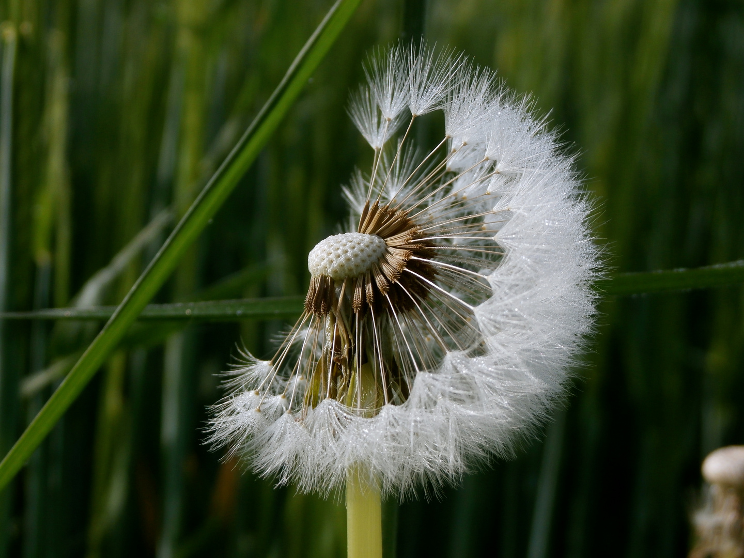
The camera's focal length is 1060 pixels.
Q: I need to know: is the dandelion seed at (426,295) over 200mm from the camera? Yes or no?
A: No.
Q: does the surface at (541,400) exceed 200mm in distance from the camera
Yes or no?
A: No.
Q: Along the viewing direction, how far away is the surface at (196,310)?
A: 106mm.
